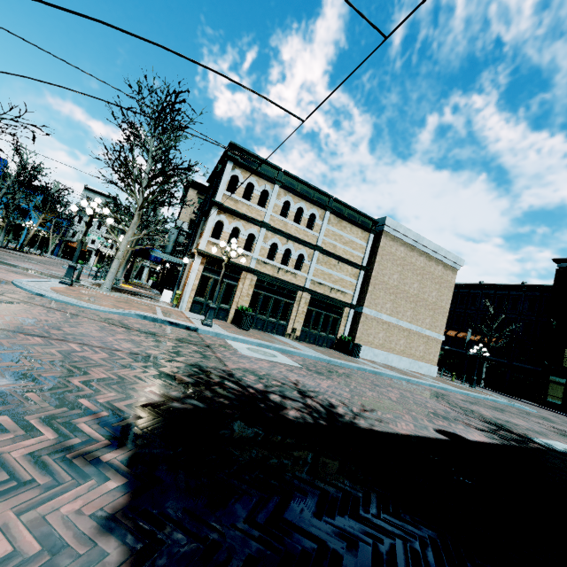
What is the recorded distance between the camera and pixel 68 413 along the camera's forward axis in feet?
8.21

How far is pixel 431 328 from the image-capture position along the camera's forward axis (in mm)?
23641

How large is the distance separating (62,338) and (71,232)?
56973 mm

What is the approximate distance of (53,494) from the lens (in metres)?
1.63

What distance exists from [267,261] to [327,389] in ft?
37.0

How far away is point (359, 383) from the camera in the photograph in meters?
9.09

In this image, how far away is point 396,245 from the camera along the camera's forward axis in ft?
71.5

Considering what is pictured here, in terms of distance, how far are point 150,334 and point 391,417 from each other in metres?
5.82

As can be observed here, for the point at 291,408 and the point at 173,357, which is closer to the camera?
the point at 291,408

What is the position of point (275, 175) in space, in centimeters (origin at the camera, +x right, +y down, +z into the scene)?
(-51, -656, 1727)

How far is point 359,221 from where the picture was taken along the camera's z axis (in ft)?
66.0

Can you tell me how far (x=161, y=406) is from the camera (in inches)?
125

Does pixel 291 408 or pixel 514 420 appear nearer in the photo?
pixel 291 408

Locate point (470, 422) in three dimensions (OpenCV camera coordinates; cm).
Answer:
(528, 391, 799)

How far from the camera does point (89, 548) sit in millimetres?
1385

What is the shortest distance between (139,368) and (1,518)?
2.92 metres

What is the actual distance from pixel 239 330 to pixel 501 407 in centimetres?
1484

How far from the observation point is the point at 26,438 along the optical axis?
6.63 ft

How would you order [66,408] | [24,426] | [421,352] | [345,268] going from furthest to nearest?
[421,352], [345,268], [66,408], [24,426]

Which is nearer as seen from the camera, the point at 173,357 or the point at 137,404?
the point at 137,404

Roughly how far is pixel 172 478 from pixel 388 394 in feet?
25.7

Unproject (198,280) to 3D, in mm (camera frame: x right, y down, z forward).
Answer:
(-4670, -169, 15484)

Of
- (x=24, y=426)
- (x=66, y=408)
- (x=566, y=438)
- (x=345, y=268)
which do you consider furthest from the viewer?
(x=345, y=268)
